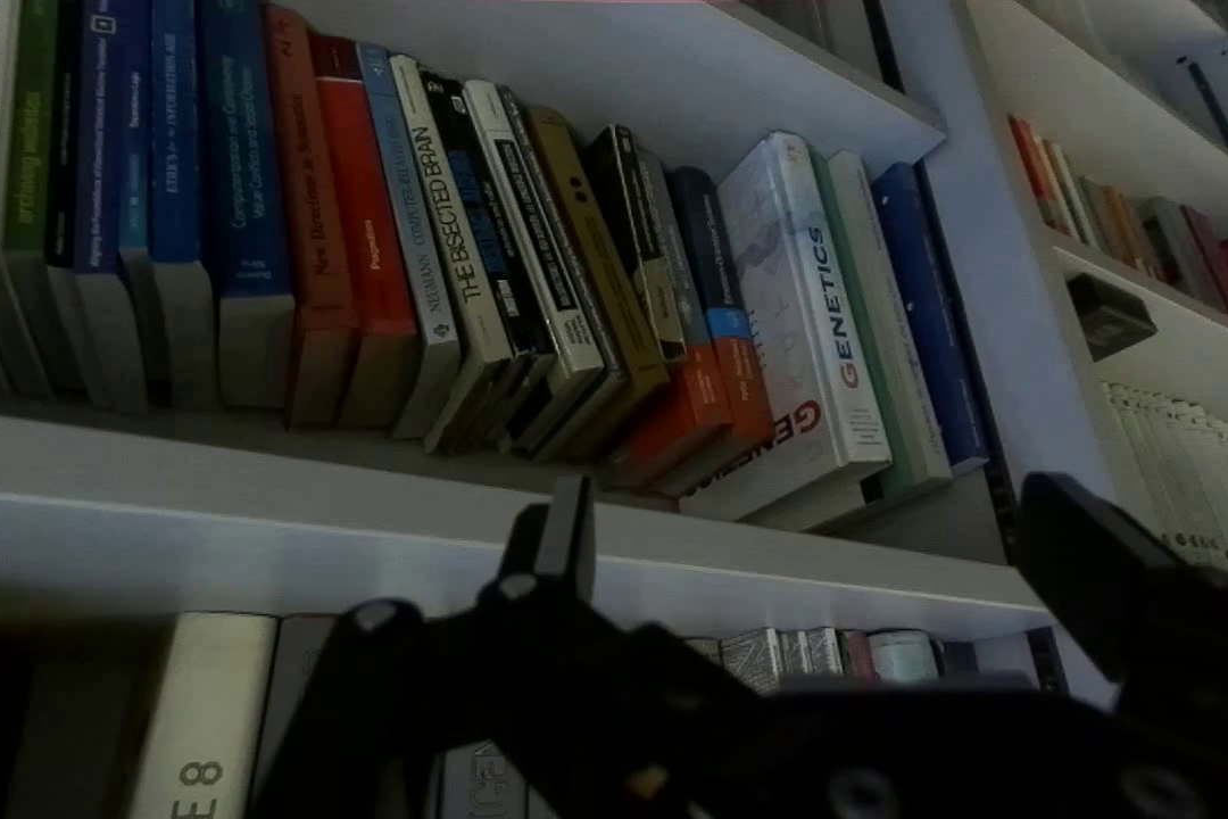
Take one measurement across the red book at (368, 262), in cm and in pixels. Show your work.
Real span ≈ 26.5 cm
Opposite edges: (353, 44), (381, 427)
Span in the image = √((381 − 353)² + (427 − 44)²) = 384 px
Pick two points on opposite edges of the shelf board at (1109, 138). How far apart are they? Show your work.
Real span ≈ 14.4 cm
Opposite edges: (1085, 174), (1142, 91)
Span in the image = √((1142 − 1085)² + (174 − 91)²) = 101 px
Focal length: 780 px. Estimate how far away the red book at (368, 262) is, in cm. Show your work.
Depth = focal length × real span / span in the image = 780 × 26.5 / 384 = 53.8 cm
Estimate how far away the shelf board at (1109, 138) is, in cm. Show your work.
Depth = focal length × real span / span in the image = 780 × 14.4 / 101 = 111.2 cm
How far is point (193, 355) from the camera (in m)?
0.458
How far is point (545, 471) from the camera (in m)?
0.630
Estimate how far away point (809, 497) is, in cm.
58.5
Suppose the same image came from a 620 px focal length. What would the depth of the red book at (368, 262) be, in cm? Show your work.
Depth = focal length × real span / span in the image = 620 × 26.5 / 384 = 42.8 cm
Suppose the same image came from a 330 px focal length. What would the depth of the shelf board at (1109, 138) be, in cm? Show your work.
Depth = focal length × real span / span in the image = 330 × 14.4 / 101 = 47.0 cm
